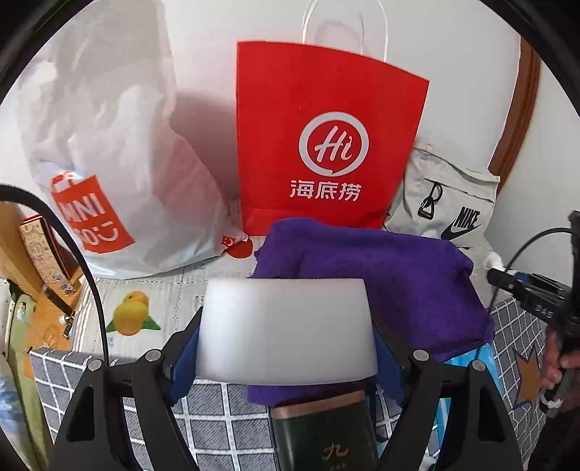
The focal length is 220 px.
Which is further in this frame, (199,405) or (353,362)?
(199,405)

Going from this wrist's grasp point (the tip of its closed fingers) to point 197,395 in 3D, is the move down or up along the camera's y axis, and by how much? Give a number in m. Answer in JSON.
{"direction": "down", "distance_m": 0.109}

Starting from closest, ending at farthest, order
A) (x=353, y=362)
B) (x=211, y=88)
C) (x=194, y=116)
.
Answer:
(x=353, y=362), (x=211, y=88), (x=194, y=116)

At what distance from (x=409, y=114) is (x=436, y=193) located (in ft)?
0.532

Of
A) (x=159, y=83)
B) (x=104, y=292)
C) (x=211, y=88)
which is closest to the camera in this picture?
(x=159, y=83)

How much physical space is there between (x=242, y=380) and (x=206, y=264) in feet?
0.779

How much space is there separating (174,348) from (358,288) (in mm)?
94

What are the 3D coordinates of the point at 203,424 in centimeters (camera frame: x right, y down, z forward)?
(-8.2, 17.1, 16.0)

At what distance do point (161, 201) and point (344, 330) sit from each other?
184 millimetres

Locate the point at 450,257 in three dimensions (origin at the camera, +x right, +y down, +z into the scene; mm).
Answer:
(295, 10, 323)

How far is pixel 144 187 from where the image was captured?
15.7cm

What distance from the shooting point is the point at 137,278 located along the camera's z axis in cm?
26.6

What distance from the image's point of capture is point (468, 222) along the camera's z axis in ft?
1.090

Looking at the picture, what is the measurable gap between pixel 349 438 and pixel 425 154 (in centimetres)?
39.0

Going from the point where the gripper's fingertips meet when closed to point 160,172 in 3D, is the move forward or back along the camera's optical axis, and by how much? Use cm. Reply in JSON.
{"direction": "forward", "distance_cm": 3.5}

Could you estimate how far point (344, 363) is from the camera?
0.300 feet

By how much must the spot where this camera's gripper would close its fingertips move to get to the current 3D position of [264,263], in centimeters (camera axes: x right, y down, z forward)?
(-2.6, -2.0, 13.2)

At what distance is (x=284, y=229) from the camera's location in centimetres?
30.7

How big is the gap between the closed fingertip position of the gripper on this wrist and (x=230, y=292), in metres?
0.040

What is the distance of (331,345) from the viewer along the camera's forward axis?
3.79 inches

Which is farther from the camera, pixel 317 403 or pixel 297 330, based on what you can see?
pixel 317 403

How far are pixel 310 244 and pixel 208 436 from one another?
0.275 metres

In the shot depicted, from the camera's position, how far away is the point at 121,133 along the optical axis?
12.2 centimetres

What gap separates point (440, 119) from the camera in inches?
13.50

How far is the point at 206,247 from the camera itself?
277mm

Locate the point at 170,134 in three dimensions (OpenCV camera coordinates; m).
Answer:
(-0.109, -0.111, 0.168)

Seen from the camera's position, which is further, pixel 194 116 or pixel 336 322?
pixel 194 116
